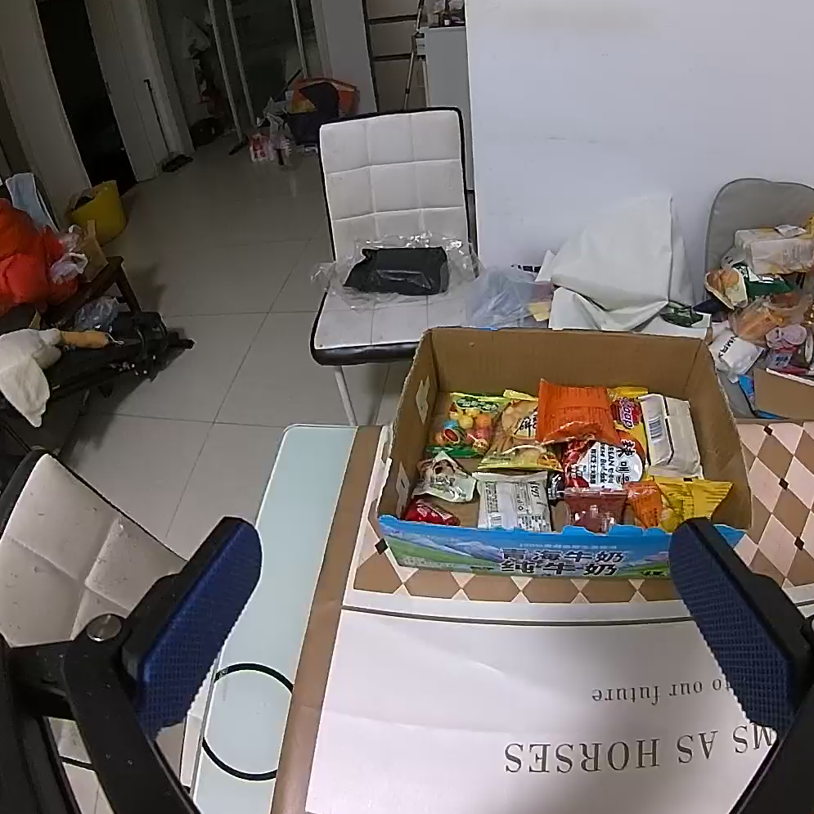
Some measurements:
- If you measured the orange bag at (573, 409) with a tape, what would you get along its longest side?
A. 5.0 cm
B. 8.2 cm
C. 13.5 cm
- B
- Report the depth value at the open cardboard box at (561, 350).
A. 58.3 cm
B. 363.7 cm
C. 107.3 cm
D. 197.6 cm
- A
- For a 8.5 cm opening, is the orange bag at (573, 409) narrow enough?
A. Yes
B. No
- A
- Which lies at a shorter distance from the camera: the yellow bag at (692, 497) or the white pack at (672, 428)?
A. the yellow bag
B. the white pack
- A
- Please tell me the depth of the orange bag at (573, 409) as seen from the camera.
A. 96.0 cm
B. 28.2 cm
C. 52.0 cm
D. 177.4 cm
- C
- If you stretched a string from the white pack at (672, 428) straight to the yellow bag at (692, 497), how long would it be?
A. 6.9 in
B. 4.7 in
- B
